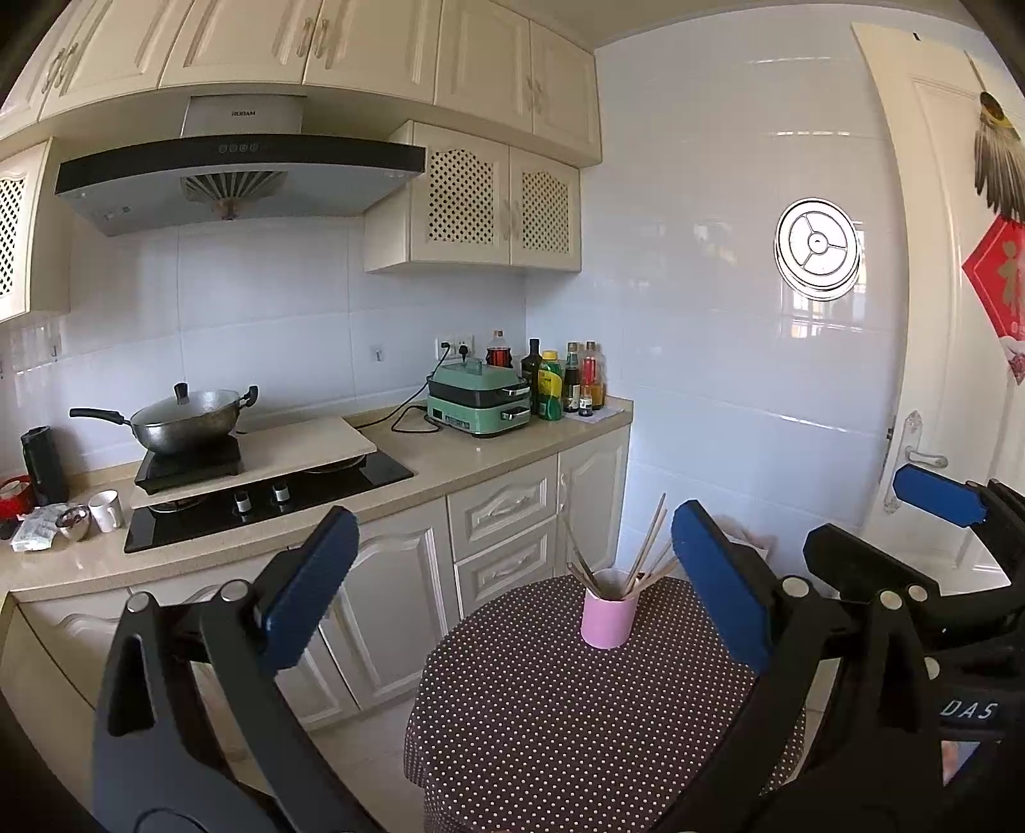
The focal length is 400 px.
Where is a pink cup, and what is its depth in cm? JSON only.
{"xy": [608, 620], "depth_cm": 49.1}
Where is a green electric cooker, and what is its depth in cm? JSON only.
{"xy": [480, 404], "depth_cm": 116.3}
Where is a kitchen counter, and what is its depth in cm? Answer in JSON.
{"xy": [448, 468], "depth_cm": 99.3}
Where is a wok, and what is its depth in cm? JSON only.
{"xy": [186, 420], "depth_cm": 63.9}
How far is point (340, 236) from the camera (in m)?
1.159
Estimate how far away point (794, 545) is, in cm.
100.6
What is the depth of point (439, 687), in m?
0.435
